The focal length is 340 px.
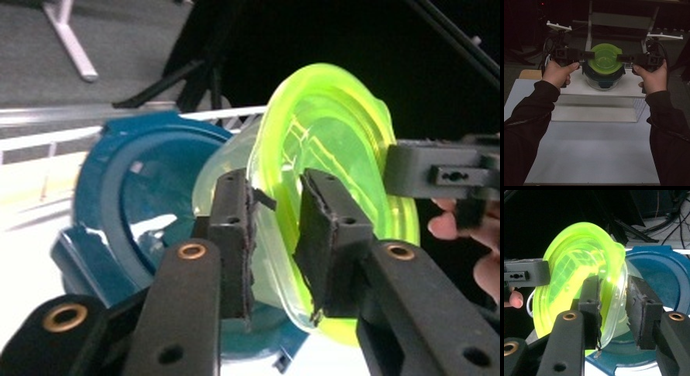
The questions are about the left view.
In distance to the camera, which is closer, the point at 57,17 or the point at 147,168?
the point at 147,168

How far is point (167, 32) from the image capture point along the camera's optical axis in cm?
211.5

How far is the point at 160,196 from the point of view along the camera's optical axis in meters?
0.174

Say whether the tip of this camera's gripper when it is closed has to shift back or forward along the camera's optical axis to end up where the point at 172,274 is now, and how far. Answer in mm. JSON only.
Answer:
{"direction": "back", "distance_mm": 49}

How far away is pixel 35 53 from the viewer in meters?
1.404

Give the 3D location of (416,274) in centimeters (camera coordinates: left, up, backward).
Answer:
(-3.1, -1.6, -6.4)

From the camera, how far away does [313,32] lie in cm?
121.8

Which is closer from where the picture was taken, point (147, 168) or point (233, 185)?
point (233, 185)

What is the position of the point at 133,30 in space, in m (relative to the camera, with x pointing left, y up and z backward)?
(0.668, 0.899, -1.922)

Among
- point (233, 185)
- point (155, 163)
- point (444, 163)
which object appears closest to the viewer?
point (233, 185)

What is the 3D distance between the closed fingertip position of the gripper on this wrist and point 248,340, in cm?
7.0

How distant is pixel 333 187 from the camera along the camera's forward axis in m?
0.094

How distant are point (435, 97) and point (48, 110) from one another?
1318 millimetres

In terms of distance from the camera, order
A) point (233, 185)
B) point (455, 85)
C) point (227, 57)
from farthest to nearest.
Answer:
point (227, 57) > point (455, 85) > point (233, 185)

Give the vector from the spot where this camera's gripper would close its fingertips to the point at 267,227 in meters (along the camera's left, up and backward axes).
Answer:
(0.002, -0.006, 0.002)

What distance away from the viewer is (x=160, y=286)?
0.061 meters

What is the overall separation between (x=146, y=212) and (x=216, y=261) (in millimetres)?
104

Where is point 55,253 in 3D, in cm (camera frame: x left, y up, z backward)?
(8.1, -2.7, -13.9)

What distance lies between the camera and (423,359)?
47 mm

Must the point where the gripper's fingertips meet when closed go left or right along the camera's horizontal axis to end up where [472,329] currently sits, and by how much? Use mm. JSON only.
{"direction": "right", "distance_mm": 25}

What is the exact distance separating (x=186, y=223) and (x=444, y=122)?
1.061 m

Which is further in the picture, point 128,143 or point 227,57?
point 227,57

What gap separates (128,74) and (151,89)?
363 mm

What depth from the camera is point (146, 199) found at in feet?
0.550

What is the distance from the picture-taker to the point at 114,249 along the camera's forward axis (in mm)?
143

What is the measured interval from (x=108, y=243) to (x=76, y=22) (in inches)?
76.47

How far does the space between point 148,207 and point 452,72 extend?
108.2cm
